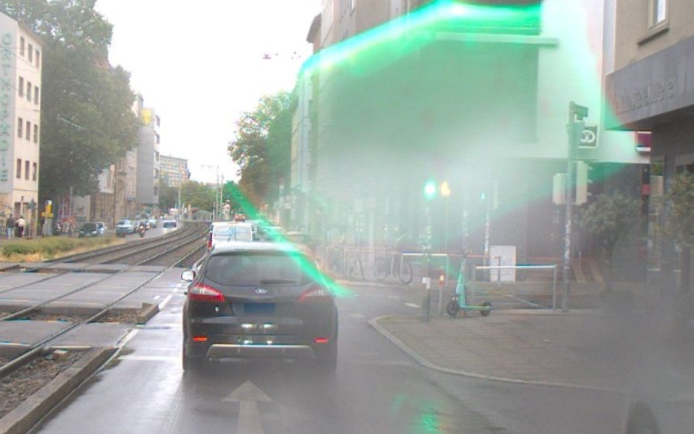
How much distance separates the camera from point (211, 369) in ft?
49.2

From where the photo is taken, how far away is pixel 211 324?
14.2 meters

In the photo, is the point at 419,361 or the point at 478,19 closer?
the point at 419,361

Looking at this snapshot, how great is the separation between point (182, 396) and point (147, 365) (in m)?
2.72

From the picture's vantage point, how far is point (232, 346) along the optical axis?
46.0ft

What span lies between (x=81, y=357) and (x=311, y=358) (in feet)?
11.9

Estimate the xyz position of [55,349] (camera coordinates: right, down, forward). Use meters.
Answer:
(-4.02, 1.75, 18.01)

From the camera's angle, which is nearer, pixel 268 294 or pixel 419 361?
pixel 268 294

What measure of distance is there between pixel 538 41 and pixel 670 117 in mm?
19431

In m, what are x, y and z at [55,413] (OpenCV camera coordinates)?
(-2.55, 1.63, 11.35)

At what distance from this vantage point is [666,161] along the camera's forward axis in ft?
78.4

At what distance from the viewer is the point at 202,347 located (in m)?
14.1

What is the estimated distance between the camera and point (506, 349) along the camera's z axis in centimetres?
1807

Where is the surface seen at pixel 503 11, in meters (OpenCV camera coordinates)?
(4.89, -6.14, 41.67)

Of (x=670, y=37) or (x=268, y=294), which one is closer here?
(x=268, y=294)

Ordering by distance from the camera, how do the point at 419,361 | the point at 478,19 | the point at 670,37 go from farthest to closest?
the point at 478,19 → the point at 670,37 → the point at 419,361

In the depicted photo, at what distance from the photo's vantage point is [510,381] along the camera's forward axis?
14853 millimetres

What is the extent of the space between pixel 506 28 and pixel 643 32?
18.1 meters

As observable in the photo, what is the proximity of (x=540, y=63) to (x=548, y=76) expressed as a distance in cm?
47

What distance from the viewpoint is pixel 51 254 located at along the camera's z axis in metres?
58.4

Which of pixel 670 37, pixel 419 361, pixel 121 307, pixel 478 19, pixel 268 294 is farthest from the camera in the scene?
pixel 478 19

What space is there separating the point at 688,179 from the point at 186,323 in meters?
8.75

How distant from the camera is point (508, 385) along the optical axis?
46.6 ft
